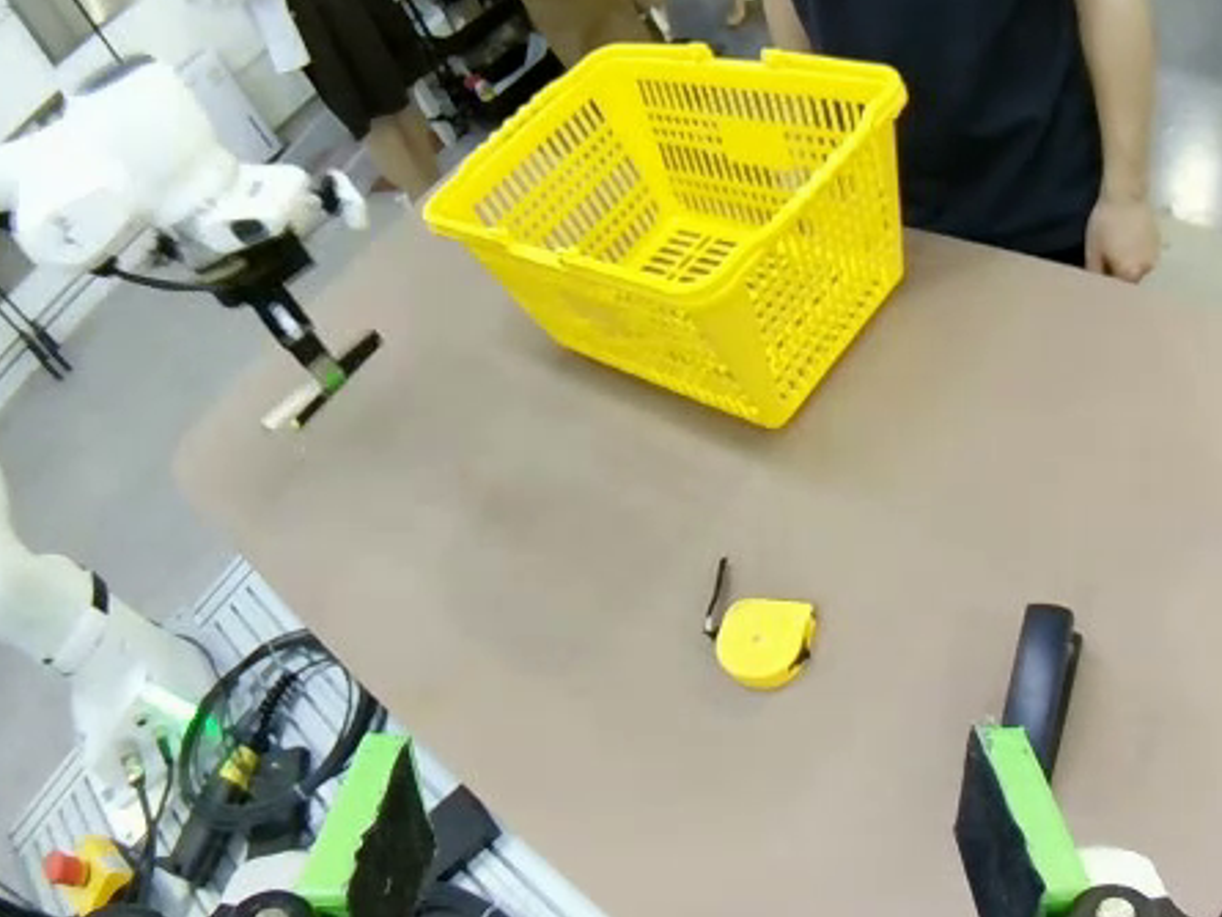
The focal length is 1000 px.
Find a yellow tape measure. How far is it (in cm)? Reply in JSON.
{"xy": [764, 643], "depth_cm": 63.0}
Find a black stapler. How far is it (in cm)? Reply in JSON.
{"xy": [1044, 679], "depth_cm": 51.3}
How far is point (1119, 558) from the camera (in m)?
0.593
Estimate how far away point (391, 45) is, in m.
2.310
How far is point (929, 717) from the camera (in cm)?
57.8
